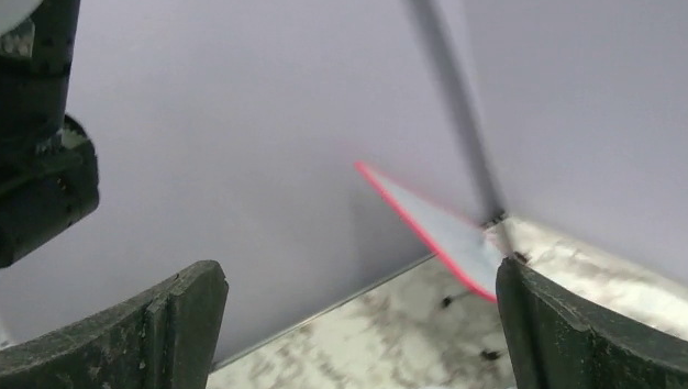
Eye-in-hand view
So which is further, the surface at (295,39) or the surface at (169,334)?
surface at (295,39)
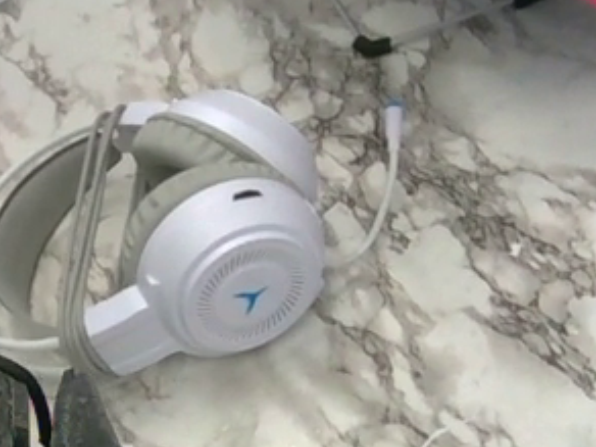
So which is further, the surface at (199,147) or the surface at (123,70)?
surface at (123,70)
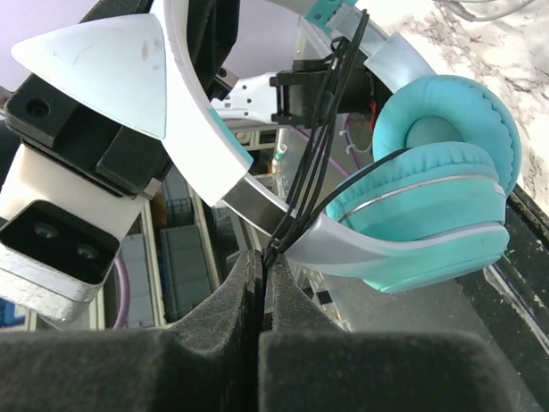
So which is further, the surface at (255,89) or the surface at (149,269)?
surface at (149,269)
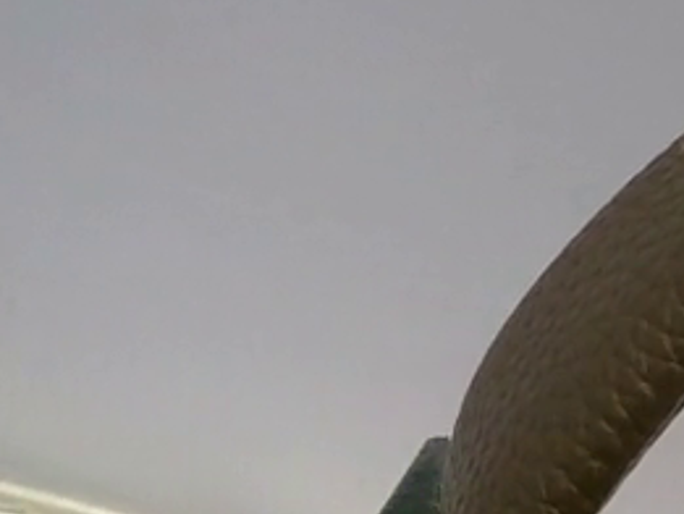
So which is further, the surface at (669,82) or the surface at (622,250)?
surface at (669,82)
